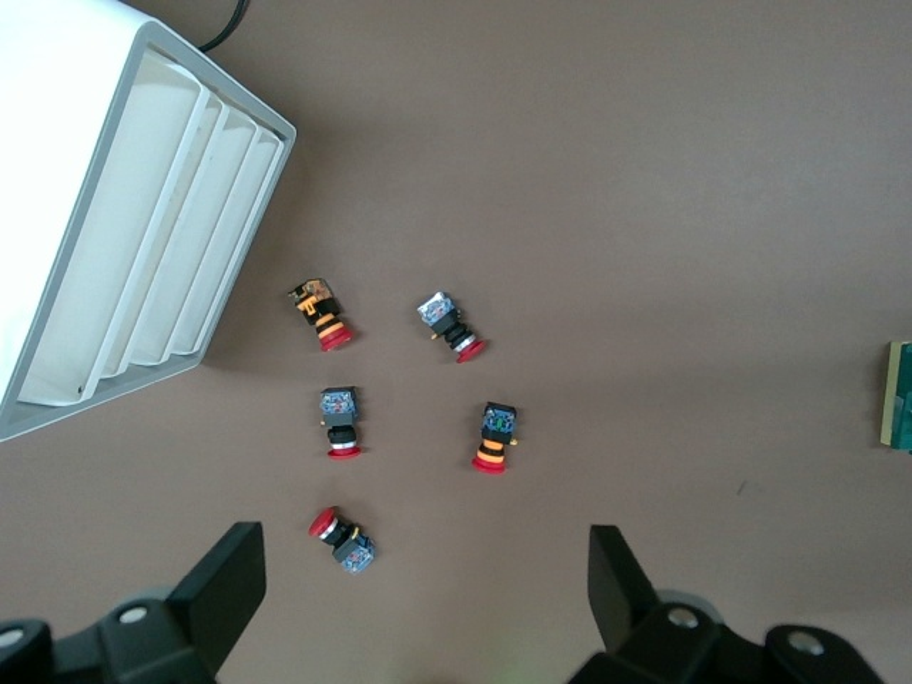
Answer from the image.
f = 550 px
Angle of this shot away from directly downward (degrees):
8
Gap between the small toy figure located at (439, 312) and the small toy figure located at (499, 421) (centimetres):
5.5
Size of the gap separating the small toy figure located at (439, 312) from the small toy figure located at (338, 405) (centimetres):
10.8
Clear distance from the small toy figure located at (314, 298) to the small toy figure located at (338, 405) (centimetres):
4.4
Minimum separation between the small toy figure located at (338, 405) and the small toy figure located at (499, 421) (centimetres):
12.7
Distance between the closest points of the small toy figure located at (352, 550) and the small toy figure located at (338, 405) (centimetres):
7.0
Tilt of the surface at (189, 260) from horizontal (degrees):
89
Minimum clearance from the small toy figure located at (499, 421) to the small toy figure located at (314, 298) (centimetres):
16.8
